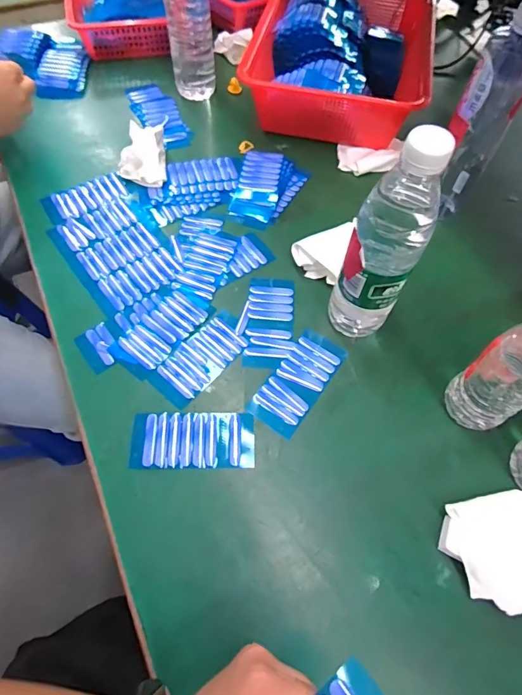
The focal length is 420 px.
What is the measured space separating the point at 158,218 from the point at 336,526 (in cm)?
42.2

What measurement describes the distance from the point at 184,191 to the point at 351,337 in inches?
11.90

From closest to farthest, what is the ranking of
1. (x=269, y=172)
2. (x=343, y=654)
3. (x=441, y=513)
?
1. (x=343, y=654)
2. (x=441, y=513)
3. (x=269, y=172)

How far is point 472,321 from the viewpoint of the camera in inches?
18.49

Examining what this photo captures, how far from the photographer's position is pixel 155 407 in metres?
0.424

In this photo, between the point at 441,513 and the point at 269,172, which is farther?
the point at 269,172

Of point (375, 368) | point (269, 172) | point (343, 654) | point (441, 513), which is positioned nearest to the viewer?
point (343, 654)

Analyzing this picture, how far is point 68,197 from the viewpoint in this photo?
55.0 cm

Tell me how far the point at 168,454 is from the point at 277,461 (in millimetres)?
106

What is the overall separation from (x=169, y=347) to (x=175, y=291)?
0.240 feet

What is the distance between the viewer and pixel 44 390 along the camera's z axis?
617 mm

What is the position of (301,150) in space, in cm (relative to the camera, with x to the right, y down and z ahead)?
(6.1, -29.4, 62.1)

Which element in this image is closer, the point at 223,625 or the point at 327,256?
the point at 223,625

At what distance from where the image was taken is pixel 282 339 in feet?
1.531

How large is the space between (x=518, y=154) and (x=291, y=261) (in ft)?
1.179

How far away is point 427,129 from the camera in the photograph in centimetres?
29.0

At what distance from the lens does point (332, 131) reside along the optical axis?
59.0cm

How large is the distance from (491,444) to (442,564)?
0.126 metres

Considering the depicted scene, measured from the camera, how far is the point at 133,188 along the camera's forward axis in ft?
1.869

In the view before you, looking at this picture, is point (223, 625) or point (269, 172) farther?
point (269, 172)

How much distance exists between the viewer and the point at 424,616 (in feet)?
1.127

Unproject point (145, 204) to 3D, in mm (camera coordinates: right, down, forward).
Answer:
(-154, -191, 555)

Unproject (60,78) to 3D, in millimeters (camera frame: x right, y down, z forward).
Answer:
(-312, -418, 647)
